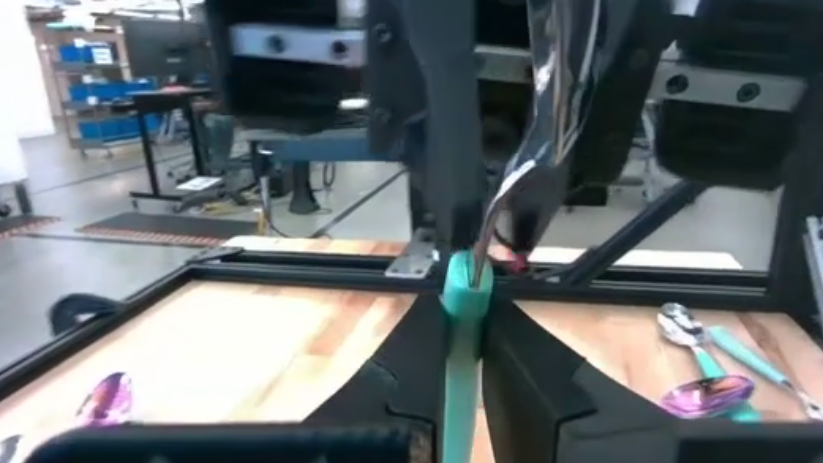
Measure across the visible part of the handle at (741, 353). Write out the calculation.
Actual size ≈ 8.4 cm
Opposite edges: (709, 328), (780, 383)
Size in the image = √((780 − 709)² + (383 − 328)²) = 90 px
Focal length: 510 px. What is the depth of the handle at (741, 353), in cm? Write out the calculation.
Depth = focal length × actual size ÷ size in the image = 510 × 8.4 ÷ 90 = 47.6 cm
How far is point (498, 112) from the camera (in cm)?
15.9
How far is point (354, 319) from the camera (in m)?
0.574
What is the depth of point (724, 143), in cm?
16.4
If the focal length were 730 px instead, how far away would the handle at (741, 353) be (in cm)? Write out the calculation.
Depth = focal length × actual size ÷ size in the image = 730 × 8.4 ÷ 90 = 68.1 cm
